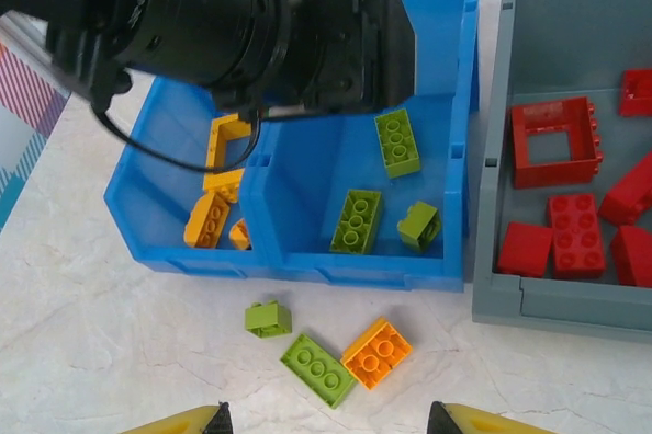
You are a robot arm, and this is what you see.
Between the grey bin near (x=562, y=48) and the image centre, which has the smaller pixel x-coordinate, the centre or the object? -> The centre.
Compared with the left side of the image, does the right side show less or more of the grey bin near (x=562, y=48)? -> More.
